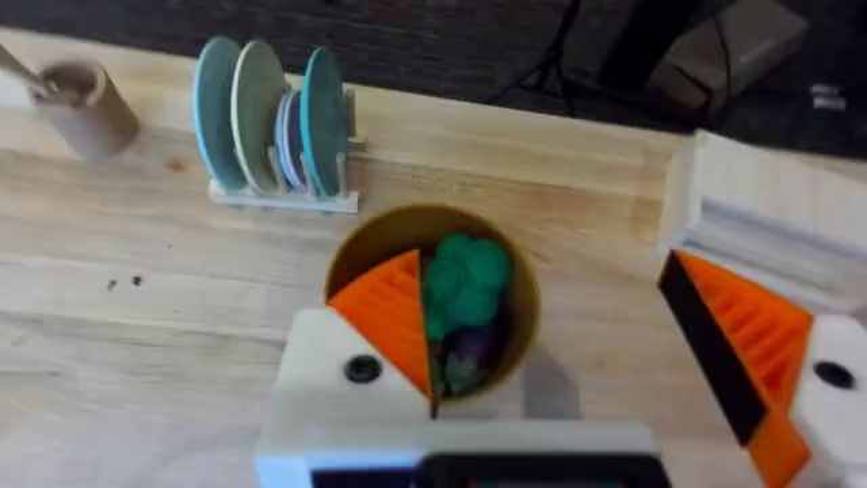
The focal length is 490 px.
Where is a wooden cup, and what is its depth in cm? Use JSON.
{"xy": [88, 109], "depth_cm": 39.6}
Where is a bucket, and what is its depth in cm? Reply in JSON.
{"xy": [363, 247], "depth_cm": 34.3}
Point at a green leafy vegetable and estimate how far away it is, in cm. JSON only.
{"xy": [468, 278], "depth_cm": 32.3}
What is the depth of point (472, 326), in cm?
33.5
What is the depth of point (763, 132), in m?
1.714
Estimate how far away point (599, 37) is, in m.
1.865
